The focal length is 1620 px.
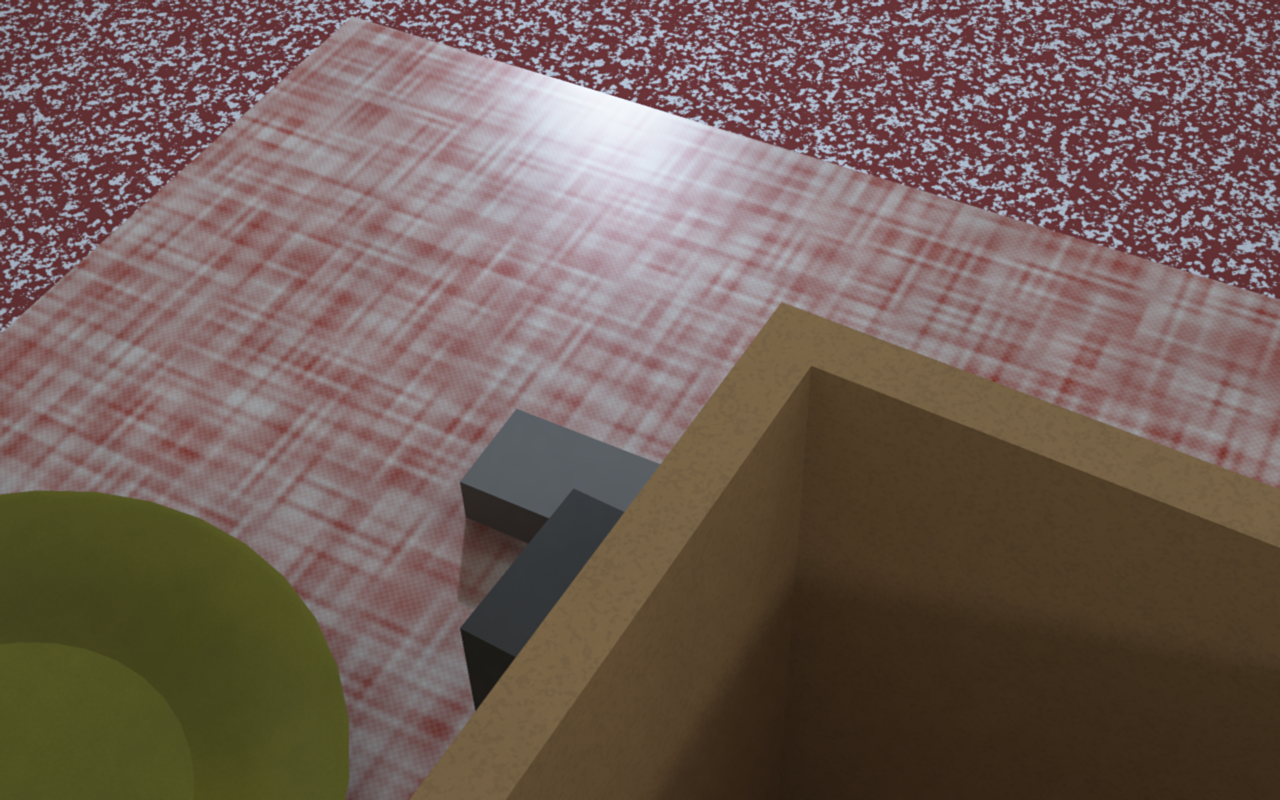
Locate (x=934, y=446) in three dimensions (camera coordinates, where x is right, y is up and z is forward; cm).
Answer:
(5.4, -0.9, 29.6)

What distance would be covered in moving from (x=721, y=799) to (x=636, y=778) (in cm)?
7.1

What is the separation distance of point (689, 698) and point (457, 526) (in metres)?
0.195

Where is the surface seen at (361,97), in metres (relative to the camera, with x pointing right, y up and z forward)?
(-0.110, 0.119, 0.639)

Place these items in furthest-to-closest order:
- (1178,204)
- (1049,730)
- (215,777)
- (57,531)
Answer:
(1178,204) > (57,531) > (215,777) > (1049,730)

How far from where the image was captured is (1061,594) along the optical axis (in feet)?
1.001

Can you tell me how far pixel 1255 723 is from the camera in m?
0.301

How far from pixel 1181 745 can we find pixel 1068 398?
21.8 cm

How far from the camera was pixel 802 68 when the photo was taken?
1.999m

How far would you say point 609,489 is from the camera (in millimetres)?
478

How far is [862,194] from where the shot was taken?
592mm

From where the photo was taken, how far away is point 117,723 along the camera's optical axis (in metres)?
0.443

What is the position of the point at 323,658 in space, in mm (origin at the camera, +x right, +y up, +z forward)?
(-85, -70, 438)

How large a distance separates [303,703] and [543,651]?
0.193 m

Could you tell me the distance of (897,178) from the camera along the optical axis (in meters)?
1.853

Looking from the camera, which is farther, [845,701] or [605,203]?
[605,203]

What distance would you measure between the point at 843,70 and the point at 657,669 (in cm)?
178.6

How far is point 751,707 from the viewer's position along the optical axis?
0.356 metres

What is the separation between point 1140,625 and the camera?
0.299m

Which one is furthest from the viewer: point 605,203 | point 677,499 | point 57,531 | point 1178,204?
point 1178,204

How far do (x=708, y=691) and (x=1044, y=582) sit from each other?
68 mm

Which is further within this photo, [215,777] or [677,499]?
[215,777]

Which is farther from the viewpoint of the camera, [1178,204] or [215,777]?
[1178,204]
